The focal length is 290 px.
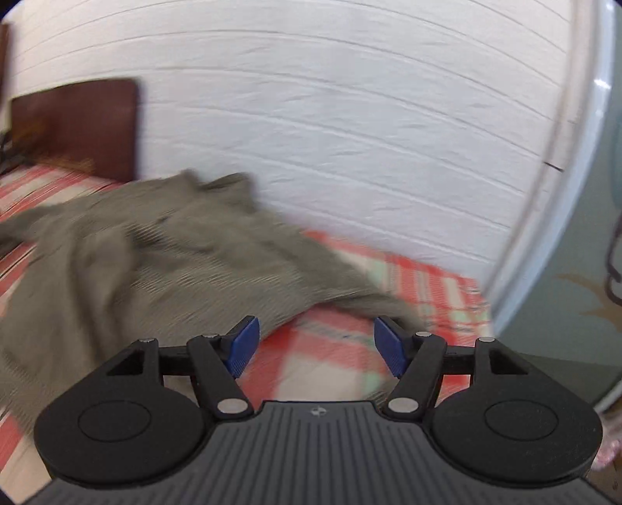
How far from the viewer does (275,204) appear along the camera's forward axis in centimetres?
53.8

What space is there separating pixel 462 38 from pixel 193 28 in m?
0.48

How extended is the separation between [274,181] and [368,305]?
30.0cm

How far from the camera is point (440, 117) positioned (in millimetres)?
410

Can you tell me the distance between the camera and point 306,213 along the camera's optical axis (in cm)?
53.5

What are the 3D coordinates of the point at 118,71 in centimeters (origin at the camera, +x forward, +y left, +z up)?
(43.8, 44.5, 40.0)

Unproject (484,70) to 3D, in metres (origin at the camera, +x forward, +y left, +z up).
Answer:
(0.351, -0.273, 0.297)

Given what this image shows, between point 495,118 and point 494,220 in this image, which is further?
point 494,220

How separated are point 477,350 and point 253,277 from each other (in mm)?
269

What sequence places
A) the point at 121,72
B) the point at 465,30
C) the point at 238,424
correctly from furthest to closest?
the point at 121,72 → the point at 465,30 → the point at 238,424

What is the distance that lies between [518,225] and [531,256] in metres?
0.07

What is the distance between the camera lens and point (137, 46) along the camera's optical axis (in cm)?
40.8

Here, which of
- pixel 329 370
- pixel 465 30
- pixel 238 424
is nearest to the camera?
pixel 238 424

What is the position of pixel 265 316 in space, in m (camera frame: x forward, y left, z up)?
(0.262, 0.049, -0.061)

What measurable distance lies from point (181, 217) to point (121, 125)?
0.32 meters

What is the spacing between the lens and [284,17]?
1.202 ft

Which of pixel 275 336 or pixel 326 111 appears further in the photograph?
pixel 326 111

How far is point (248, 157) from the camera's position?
502 mm

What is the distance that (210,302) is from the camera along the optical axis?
252 mm

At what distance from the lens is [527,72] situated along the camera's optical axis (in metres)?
0.33

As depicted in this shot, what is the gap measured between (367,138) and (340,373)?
1.184ft

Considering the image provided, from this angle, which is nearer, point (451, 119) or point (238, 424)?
point (238, 424)

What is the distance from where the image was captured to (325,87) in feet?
1.38
